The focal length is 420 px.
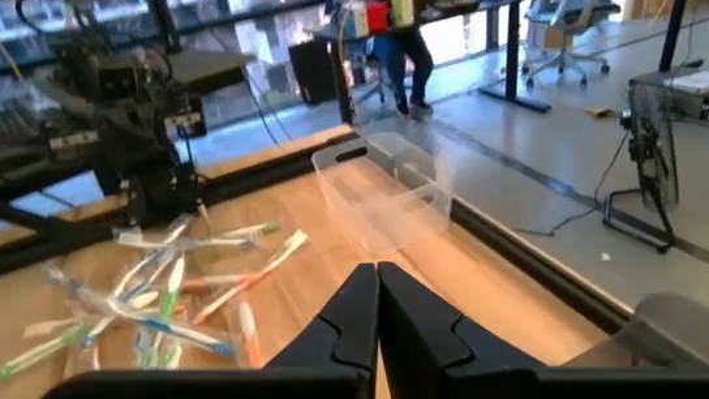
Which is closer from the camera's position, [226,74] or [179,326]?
[179,326]

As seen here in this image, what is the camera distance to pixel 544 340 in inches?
15.48

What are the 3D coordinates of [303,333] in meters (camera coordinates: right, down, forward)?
(-0.008, 0.021, 0.067)

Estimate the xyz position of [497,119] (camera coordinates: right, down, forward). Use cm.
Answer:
(103.3, -58.0, 308.7)

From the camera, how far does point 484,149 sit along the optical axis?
8.902 ft

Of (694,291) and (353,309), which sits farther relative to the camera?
(694,291)

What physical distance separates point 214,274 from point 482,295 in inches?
13.19

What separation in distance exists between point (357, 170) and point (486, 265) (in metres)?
0.327

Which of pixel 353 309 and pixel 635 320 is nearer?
pixel 353 309

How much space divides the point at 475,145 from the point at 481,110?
0.621 meters

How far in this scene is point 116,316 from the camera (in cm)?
46.0

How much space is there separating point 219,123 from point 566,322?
144.69 inches

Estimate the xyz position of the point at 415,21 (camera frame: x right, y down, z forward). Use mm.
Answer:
(347, -1020, 2431)

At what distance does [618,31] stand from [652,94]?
11.577 feet

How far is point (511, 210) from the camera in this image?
6.860ft

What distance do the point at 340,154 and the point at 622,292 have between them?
4.372ft

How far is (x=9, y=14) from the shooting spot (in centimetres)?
292.0

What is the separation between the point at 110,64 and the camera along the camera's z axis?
19.07 inches

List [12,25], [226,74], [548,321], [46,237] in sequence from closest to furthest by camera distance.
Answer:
[548,321], [46,237], [226,74], [12,25]

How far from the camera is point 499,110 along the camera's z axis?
3.224 meters

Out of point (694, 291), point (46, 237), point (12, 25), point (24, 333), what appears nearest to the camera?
point (24, 333)

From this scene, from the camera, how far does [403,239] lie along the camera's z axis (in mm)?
546

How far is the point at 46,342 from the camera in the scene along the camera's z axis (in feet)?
1.549
